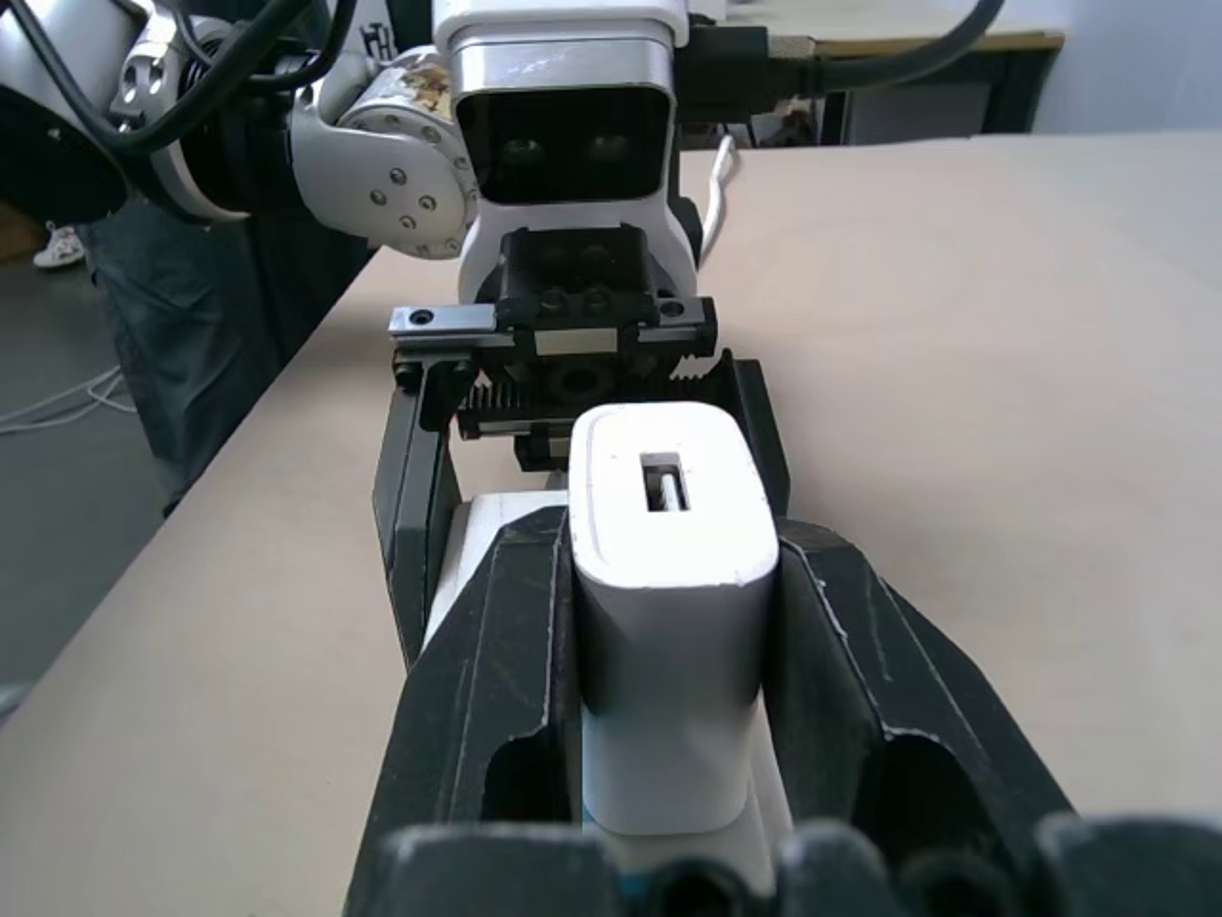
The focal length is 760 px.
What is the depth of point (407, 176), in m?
0.245
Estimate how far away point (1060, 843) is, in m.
0.050
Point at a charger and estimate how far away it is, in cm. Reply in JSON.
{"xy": [671, 572], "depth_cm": 7.6}
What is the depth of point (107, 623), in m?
0.197
